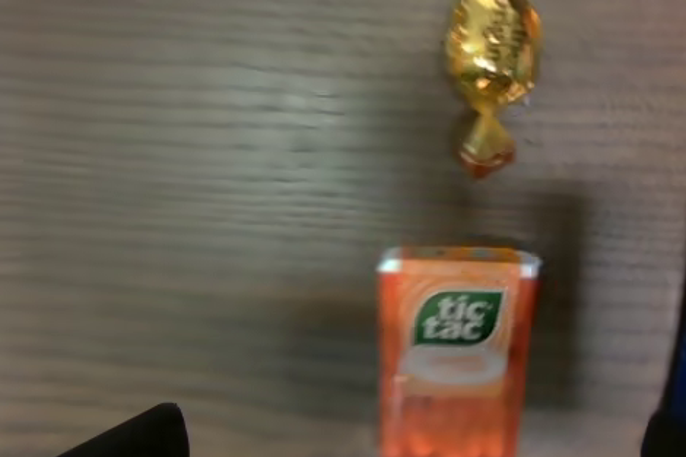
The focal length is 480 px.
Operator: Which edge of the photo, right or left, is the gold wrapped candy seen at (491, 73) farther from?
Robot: left
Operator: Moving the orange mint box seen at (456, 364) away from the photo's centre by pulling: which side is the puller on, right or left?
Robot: right
